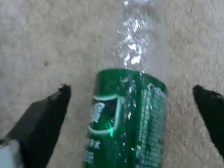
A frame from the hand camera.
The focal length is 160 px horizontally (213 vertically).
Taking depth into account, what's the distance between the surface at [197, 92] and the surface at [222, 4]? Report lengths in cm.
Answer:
My estimate is 9.1 centimeters.
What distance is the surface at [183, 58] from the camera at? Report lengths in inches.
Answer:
5.9 inches.
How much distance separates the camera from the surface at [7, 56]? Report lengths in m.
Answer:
Approximately 0.164 meters.
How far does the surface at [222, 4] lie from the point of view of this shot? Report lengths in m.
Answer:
Roughly 0.157 meters from the viewpoint.
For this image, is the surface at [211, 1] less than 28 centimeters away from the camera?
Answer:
yes
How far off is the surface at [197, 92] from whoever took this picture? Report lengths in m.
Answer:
The surface at [197, 92] sits about 0.116 meters away.
